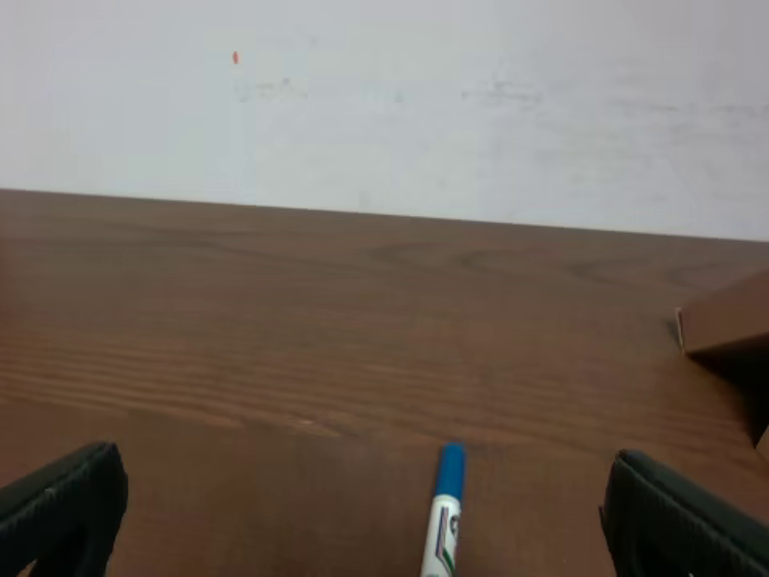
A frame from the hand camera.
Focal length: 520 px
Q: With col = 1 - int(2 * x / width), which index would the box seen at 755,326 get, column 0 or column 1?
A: column 0
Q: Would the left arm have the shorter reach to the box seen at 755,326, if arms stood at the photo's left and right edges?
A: no
